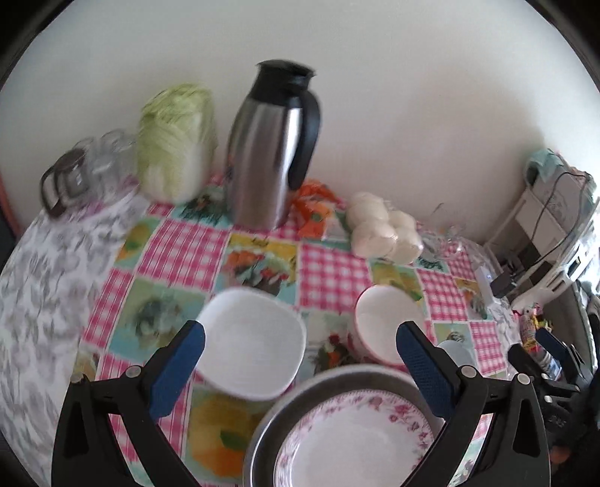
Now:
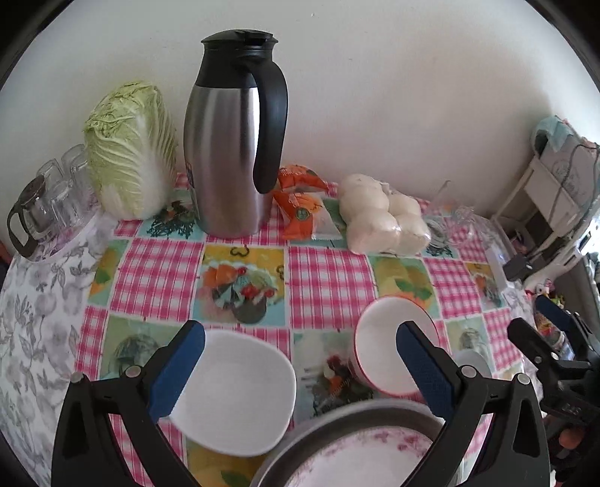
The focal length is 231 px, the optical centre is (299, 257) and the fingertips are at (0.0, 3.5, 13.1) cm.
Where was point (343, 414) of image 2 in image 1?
[342, 373]
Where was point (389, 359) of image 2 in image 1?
[383, 337]
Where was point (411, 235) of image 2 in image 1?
[406, 244]
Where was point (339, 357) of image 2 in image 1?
[339, 336]
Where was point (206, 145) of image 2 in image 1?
[248, 148]
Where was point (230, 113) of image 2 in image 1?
[272, 126]
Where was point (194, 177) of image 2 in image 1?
[233, 173]
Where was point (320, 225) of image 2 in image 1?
[331, 228]
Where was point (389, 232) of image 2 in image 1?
[387, 239]
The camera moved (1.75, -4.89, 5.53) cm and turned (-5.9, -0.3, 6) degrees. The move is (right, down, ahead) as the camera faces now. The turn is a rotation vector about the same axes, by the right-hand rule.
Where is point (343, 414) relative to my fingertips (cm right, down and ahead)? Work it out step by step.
Same point in image 1: (342, 373)
Lens distortion: too large to triangulate
Depth ≈ 17.0 cm
Right of the camera ≈ 4.0 cm
Down from the camera ≈ 14.2 cm
Offset = (right, down, depth) − fingertips = (4.0, 14.2, 17.0) − (0.0, 3.5, 13.1) = (4.0, 10.7, 3.9) cm
Is that point where the fingertips would close? no
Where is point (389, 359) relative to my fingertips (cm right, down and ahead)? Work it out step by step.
Same point in image 1: (383, 337)
Lens distortion: too large to triangulate
Depth ≈ 22.1 cm
Right of the camera ≈ 9.9 cm
Down from the camera ≈ 11.1 cm
Offset = (right, down, depth) − fingertips = (9.9, 11.1, 22.1) − (0.0, 3.5, 13.1) = (9.9, 7.6, 9.0) cm
Is that point where the fingertips would close? no
